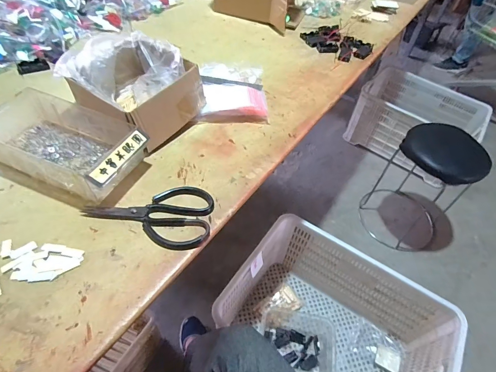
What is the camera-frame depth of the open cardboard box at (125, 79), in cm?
58.1
